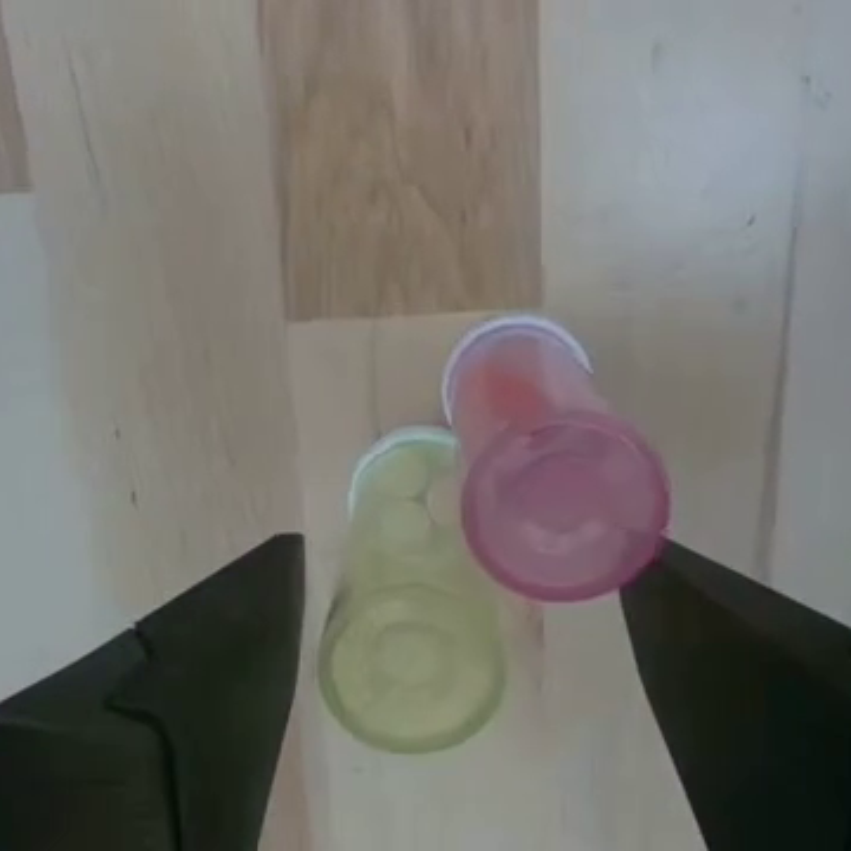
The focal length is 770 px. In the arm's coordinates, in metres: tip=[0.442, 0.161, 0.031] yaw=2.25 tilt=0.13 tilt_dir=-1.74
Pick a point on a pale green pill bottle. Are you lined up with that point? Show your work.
Pale green pill bottle: pixel (410, 627)
Where the gripper would land: (470, 561)
Error right in the picture ~ -0.007 m
Error up in the picture ~ 0.003 m
Picture right, in the arm's axes = (cos(yaw), sin(yaw)) = (cos(2.25), sin(2.25)) = (-0.628, 0.778)
Picture up, in the arm's axes = (-sin(yaw), cos(yaw)) = (-0.778, -0.628)
Move = error right * picture right + error up * picture up = -0.007 * (-0.628, 0.778) + 0.003 * (-0.778, -0.628) = (0.002, -0.007) m
Goal = tip + move = (0.442, 0.161) + (0.002, -0.007) = (0.444, 0.154) m
Distance to move = sqrt(0.002**2 + (-0.007)**2) = 0.007 m
Lined up (within 0.02 m)? 0.007 < 0.02, so yes
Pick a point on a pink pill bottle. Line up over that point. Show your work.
Pink pill bottle: pixel (554, 492)
Where the gripper would land: (470, 561)
Error right in the picture ~ 0.009 m
Error up in the picture ~ 0.019 m
Picture right, in the arm's axes = (cos(yaw), sin(yaw)) = (cos(2.25), sin(2.25)) = (-0.628, 0.778)
Picture up, in the arm's axes = (-sin(yaw), cos(yaw)) = (-0.778, -0.628)
Move = error right * picture right + error up * picture up = 0.009 * (-0.628, 0.778) + 0.019 * (-0.778, -0.628) = (-0.020, -0.005) m
Goal = tip + move = (0.442, 0.161) + (-0.020, -0.005) = (0.422, 0.156) m
Distance to move = sqrt((-0.020)**2 + (-0.005)**2) = 0.021 m
Lined up already (within 0.02 m)? 0.021 >= 0.02, so no
